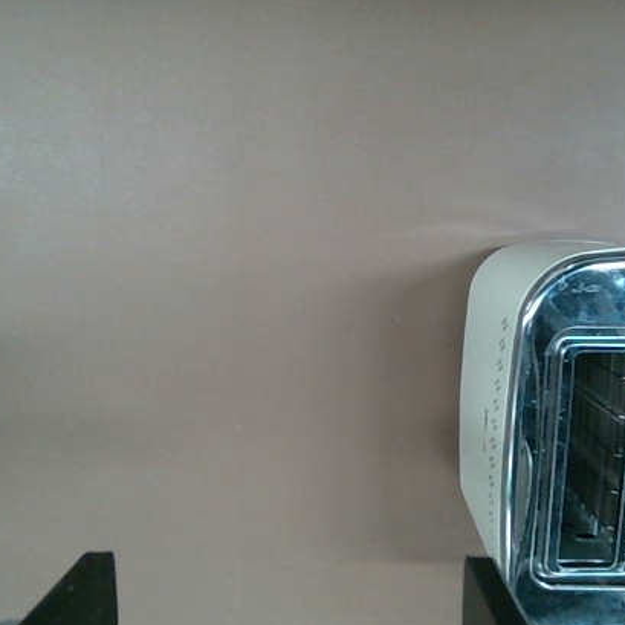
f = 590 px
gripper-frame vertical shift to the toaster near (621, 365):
Up by 31 millimeters.
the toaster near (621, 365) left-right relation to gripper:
Right.
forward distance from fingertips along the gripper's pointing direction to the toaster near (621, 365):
191 millimeters.
